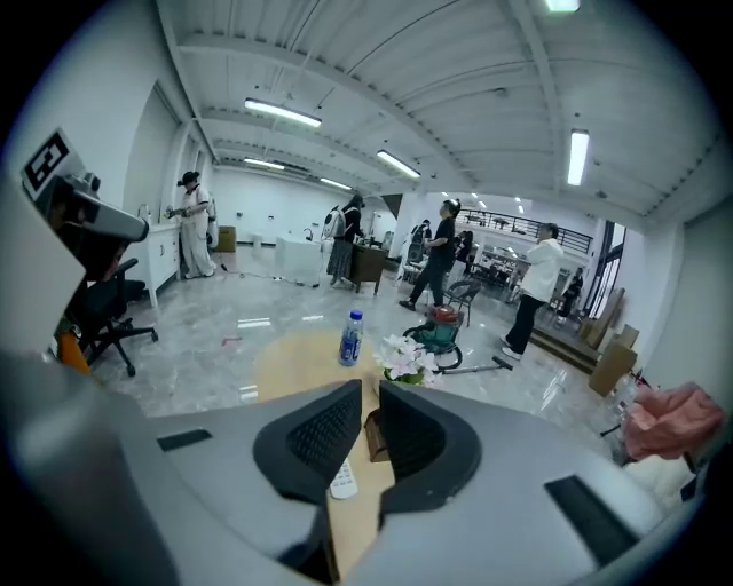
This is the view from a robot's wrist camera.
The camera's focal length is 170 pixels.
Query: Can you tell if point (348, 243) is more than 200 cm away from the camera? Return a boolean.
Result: True
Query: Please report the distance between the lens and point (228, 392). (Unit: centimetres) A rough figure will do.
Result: ~75 cm.
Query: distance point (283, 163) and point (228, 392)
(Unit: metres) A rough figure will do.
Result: ~5.86 m.
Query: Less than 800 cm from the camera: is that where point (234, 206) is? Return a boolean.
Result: True
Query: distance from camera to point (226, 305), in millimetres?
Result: ~1571 mm.
